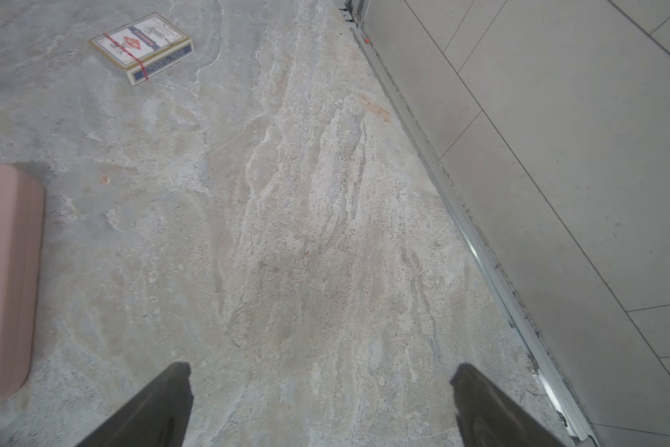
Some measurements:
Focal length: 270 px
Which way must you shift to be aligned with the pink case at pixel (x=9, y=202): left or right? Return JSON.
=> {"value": "left"}
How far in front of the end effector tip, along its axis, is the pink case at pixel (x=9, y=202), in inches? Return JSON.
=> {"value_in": 4.8}
